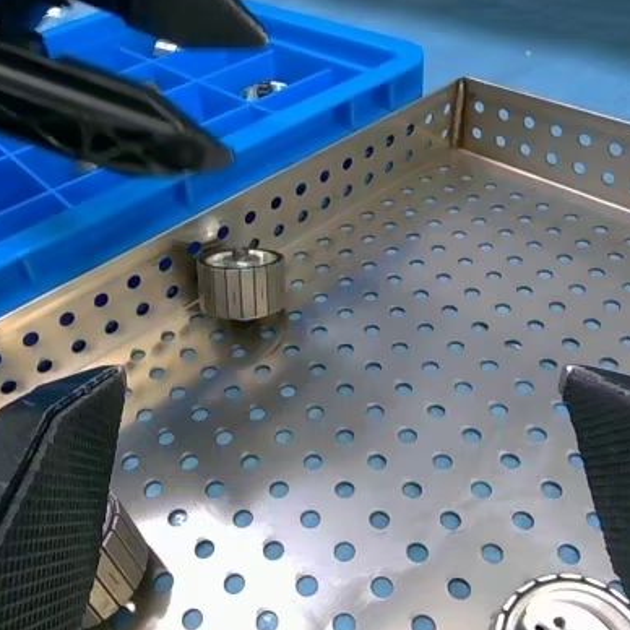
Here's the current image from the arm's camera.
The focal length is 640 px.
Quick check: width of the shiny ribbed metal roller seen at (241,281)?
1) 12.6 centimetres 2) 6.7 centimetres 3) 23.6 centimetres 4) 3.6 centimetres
4
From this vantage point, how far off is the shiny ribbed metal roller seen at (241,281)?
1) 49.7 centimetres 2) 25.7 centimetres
2
